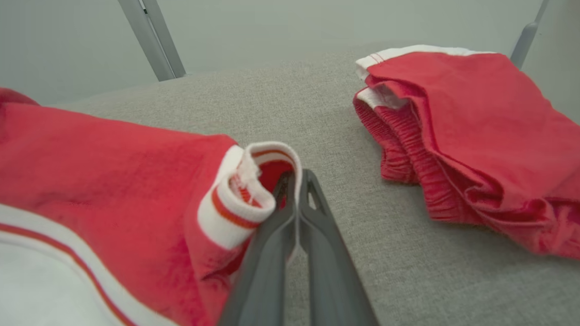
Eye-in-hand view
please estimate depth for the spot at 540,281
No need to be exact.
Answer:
Depth: 12 cm.
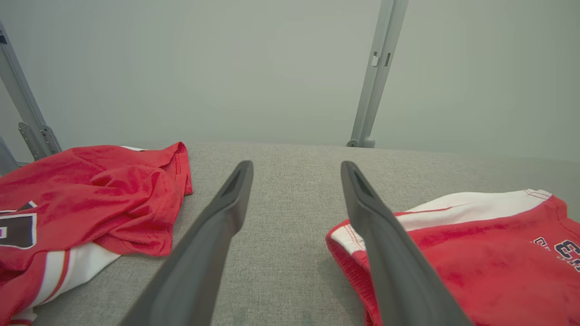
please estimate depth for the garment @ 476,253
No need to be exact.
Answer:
Depth: 19 cm.
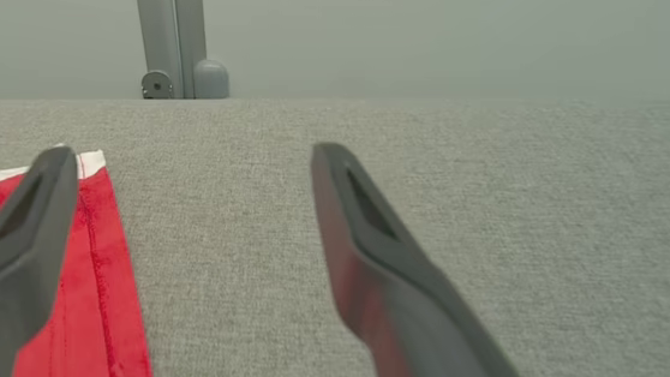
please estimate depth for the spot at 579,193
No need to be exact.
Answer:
Depth: 29 cm.
